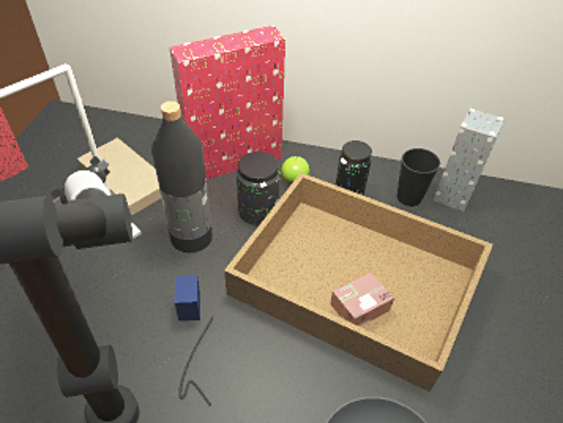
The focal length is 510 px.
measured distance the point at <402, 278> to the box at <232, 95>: 498 millimetres
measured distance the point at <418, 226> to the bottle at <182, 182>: 463 millimetres
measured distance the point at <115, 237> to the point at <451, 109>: 847 millimetres
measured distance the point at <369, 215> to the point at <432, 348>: 299 millimetres
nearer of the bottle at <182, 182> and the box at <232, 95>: The bottle
